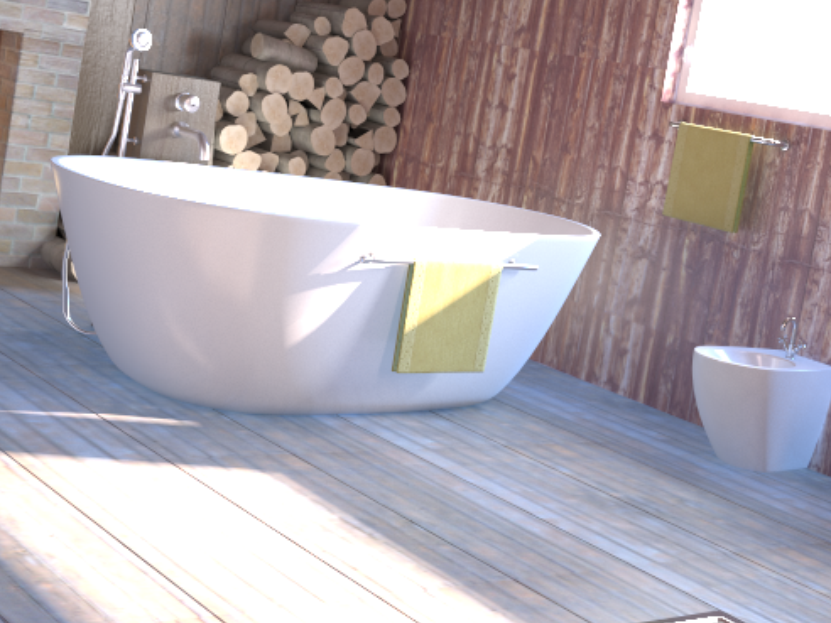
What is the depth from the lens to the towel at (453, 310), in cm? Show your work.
Edges: (447, 263), (447, 372)
True size across the line of sight ≈ 34.5 cm
Apparent size = 372 - 263 = 109 px
Focal length ≈ 1500 px
Depth = focal length * true size / apparent size = 1500 * 34.5 / 109 = 474.8 cm
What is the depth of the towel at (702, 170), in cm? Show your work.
Edges: (717, 127), (700, 224)
True size across the line of sight ≈ 36.4 cm
Apparent size = sqrt((717 - 700)^2 + (224 - 127)^2) = 98 px
Depth = focal length * true size / apparent size = 1500 * 36.4 / 98 = 557.1 cm
